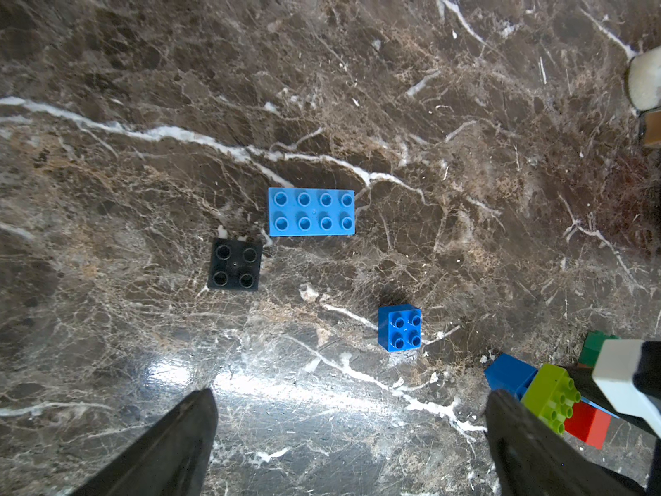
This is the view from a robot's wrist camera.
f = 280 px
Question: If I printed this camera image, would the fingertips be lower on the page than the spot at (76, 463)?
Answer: No.

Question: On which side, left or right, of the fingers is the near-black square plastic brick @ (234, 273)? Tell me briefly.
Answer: For the near-black square plastic brick @ (234, 273), it's left.

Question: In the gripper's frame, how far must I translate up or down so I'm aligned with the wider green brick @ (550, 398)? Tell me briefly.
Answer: Move the gripper 12.8 cm down.

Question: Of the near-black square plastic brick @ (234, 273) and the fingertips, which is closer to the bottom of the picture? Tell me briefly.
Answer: The fingertips are closer to the bottom edge than the near-black square plastic brick @ (234, 273).

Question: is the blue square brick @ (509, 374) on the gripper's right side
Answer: yes

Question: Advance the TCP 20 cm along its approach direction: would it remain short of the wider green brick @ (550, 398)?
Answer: no

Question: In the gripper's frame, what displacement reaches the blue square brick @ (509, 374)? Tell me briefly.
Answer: It's 16.2 cm right, 14.2 cm down and 13.0 cm forward.

